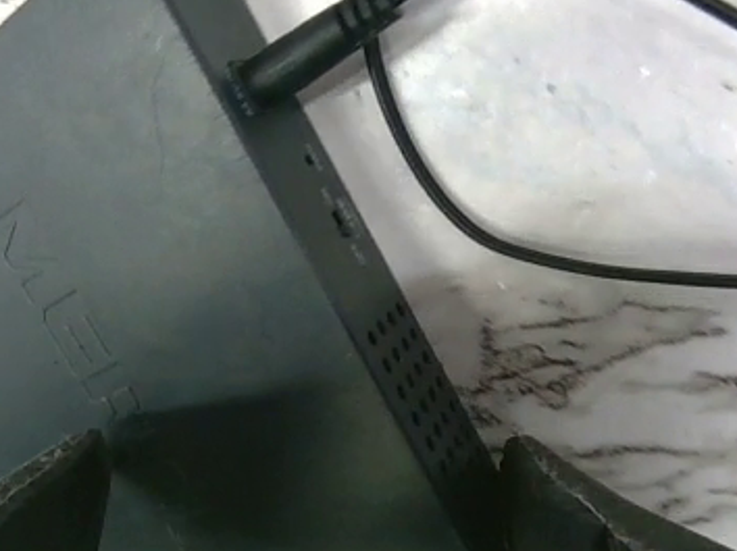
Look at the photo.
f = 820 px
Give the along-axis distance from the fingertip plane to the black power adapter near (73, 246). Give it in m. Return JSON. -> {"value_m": 0.021}
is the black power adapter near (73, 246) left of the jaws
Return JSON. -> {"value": true}
